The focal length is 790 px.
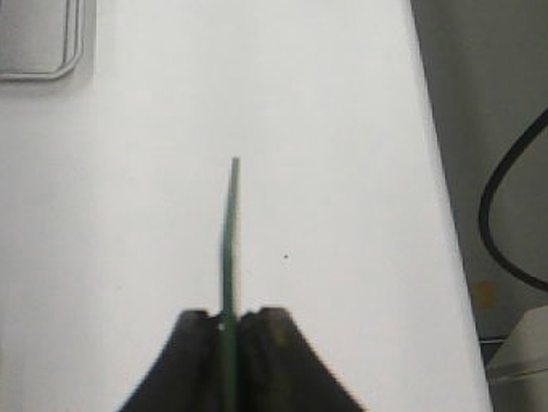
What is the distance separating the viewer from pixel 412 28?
1.404ft

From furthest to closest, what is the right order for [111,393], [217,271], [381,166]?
1. [381,166]
2. [217,271]
3. [111,393]

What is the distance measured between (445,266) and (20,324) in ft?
0.636

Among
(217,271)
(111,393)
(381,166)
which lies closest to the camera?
(111,393)

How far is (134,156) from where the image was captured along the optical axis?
15.00 inches

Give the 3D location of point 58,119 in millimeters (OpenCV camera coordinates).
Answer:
(-107, -43, 386)

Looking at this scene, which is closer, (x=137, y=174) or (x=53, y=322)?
(x=53, y=322)

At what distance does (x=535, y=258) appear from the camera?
3.735ft

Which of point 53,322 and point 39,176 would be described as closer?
point 53,322

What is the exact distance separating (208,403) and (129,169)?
29.3 cm

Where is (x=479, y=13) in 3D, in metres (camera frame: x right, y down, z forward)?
(0.342, -0.321, 1.332)

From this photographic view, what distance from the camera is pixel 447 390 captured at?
34.6cm

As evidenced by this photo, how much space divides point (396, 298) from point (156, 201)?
119 mm

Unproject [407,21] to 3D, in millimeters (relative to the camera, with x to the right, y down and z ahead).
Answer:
(72, -100, 430)

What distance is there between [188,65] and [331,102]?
0.077 m

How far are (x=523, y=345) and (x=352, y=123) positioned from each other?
1.836ft

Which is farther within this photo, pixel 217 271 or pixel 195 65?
pixel 195 65

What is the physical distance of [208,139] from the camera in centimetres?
38.9

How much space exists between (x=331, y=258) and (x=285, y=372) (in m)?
0.272

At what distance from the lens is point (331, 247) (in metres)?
0.370

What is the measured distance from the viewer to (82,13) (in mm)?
412

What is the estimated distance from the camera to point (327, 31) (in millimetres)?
423

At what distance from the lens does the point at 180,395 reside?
0.299ft
